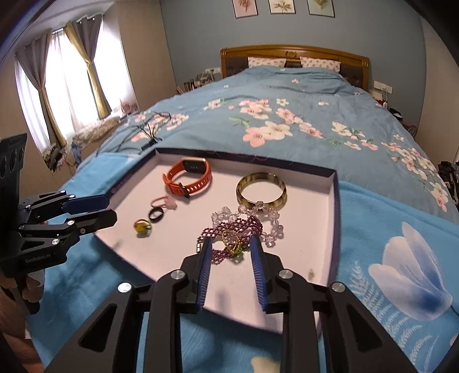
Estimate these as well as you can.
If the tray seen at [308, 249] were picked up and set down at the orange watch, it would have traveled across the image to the left.
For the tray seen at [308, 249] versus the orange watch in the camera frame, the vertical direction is down.
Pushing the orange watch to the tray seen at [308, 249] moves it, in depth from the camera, closer
